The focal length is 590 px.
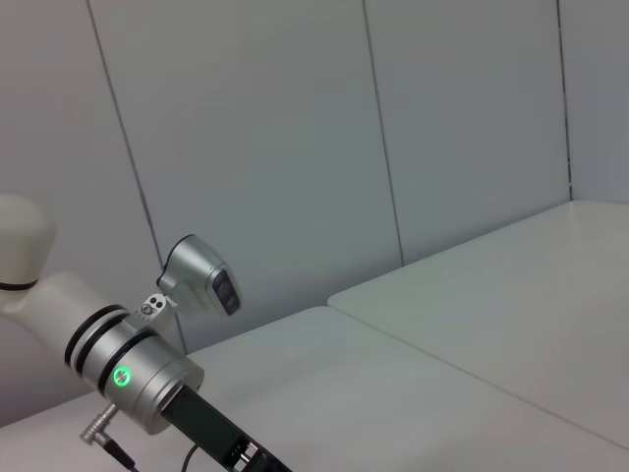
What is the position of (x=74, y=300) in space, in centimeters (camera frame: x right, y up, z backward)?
(-18.6, -4.7, -45.3)

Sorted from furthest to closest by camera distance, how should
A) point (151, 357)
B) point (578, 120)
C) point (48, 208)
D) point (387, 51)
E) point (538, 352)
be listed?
point (578, 120), point (387, 51), point (48, 208), point (538, 352), point (151, 357)

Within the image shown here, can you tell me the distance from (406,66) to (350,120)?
0.13 metres

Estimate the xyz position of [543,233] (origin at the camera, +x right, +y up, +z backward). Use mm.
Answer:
(386, 7, -1035)

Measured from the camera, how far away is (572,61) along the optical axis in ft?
3.53

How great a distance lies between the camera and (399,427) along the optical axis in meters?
0.58

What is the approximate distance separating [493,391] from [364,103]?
50.9cm

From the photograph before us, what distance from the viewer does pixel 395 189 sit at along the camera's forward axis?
100.5cm

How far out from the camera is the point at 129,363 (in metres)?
0.43

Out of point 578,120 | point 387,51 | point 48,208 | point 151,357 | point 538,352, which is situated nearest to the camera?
point 151,357

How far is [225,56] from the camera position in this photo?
0.83 meters

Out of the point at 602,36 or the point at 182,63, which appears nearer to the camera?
the point at 182,63

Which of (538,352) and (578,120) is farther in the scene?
(578,120)

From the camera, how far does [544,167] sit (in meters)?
1.14

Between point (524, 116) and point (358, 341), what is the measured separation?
573 mm

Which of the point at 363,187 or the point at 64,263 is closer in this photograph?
the point at 64,263

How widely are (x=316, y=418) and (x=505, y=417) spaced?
0.19 m

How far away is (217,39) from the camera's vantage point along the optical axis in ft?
2.70

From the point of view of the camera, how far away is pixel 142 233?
32.96 inches

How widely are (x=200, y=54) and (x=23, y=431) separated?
525mm

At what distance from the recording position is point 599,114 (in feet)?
3.50

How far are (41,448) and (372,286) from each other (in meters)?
0.51

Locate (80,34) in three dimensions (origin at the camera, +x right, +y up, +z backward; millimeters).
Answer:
(-298, 252, -747)
